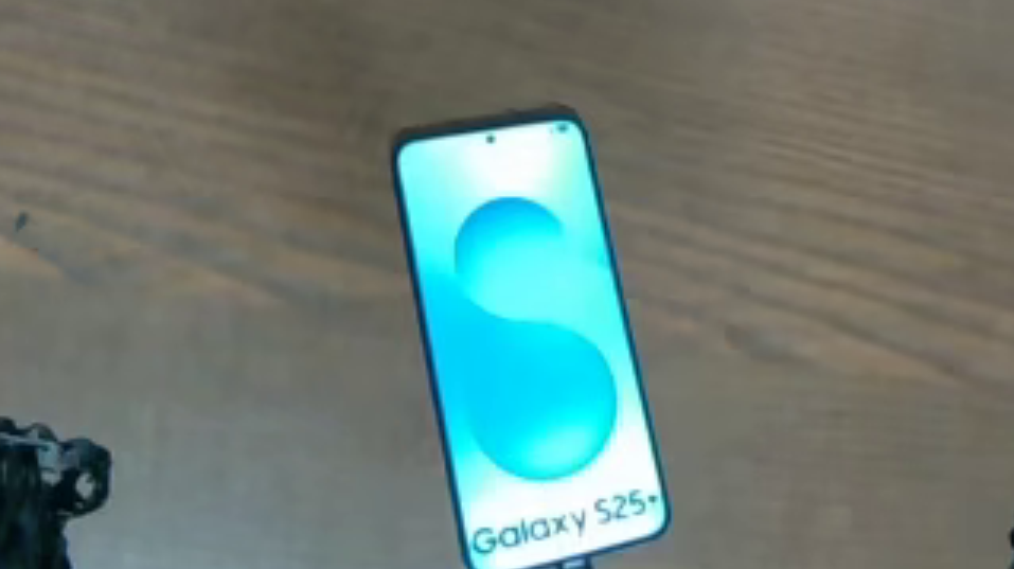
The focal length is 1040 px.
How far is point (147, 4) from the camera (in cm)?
38.2
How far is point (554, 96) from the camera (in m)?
0.412
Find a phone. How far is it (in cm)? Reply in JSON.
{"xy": [557, 487], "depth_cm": 36.4}
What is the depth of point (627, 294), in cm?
39.8
